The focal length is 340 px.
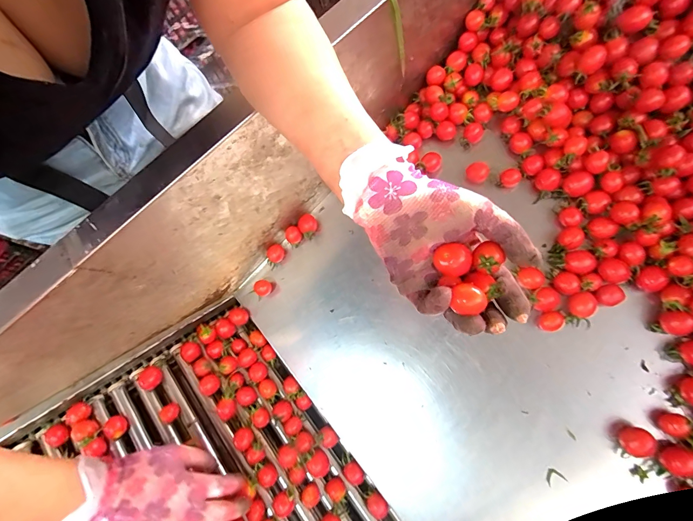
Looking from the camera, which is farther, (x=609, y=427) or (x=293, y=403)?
(x=293, y=403)

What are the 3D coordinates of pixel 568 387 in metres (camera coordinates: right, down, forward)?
(0.266, 0.152, 0.411)

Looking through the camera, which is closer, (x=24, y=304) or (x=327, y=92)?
(x=327, y=92)

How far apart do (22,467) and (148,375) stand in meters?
0.205

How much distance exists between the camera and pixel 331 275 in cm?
53.2

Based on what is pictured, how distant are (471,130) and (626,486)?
460 millimetres

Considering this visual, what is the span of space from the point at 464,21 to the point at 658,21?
0.697 ft

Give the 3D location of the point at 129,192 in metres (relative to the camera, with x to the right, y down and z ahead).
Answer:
(-0.224, -0.070, 0.354)

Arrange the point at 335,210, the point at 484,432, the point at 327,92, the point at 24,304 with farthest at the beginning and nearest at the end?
the point at 335,210
the point at 484,432
the point at 24,304
the point at 327,92

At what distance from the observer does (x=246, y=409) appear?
50.5 cm

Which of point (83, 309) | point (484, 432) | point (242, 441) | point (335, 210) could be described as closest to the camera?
point (83, 309)

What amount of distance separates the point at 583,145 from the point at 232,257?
482mm

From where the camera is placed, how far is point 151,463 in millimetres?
375

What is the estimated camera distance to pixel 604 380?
40.2cm

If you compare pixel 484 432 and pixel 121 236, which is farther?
pixel 484 432

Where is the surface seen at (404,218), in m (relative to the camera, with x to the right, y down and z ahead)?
(0.043, -0.032, 0.257)

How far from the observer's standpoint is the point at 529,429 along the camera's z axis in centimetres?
41.2

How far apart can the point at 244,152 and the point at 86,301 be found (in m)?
0.240

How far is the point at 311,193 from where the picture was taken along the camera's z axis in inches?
20.49

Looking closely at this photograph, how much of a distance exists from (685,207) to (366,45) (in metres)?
0.413

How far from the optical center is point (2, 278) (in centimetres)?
115.4

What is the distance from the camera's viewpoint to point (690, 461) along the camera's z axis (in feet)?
1.135

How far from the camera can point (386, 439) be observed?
0.454 meters
